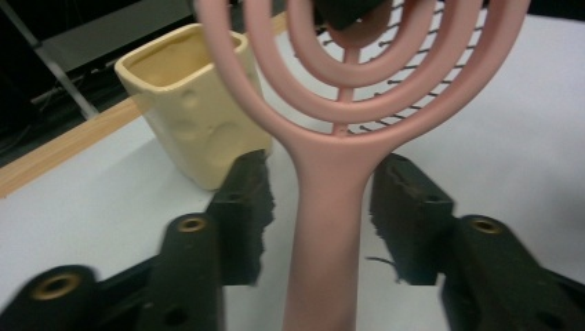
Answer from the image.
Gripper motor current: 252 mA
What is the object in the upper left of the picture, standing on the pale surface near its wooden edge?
A cream-coloured cup

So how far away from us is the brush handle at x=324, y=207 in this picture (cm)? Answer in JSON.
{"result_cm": 9.1}

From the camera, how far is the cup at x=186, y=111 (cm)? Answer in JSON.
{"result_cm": 20.1}

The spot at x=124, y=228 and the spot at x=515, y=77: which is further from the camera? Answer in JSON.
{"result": "spot at x=515, y=77"}

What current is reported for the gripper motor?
The reported gripper motor current is 252 mA.

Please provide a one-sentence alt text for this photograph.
A robotic gripper is positioned around the handle of a pink hairbrush, with a cream cup standing behind it on a pale surface.

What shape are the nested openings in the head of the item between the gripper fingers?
Curved, concentric arcs

